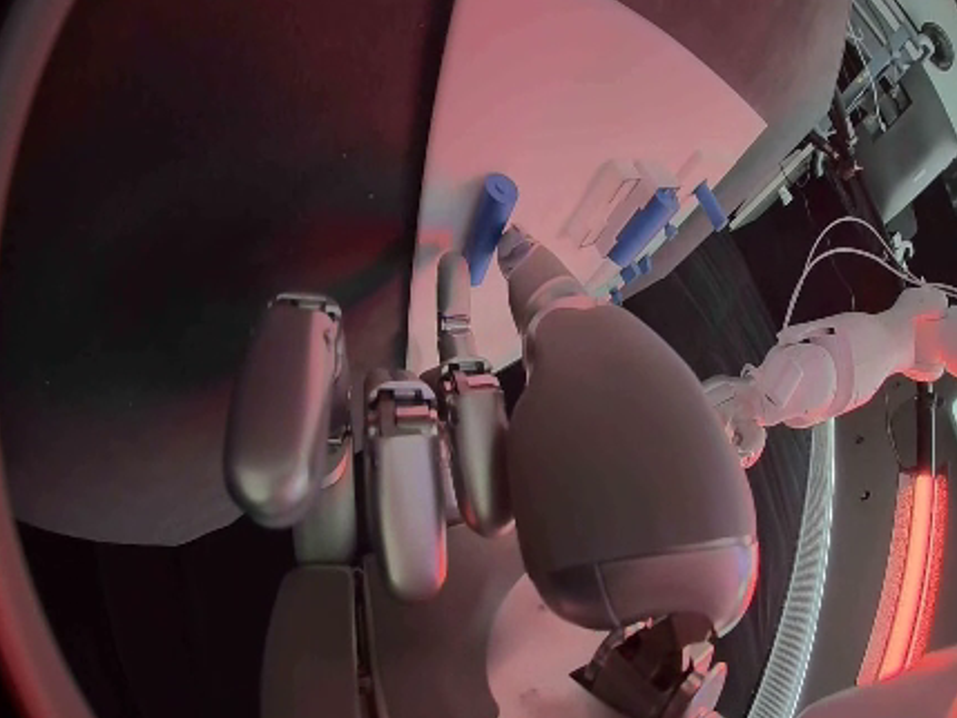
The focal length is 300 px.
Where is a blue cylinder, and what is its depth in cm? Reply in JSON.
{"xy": [659, 208], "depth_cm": 17.5}
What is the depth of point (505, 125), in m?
0.099
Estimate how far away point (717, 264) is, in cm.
182.5
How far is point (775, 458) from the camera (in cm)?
164.2
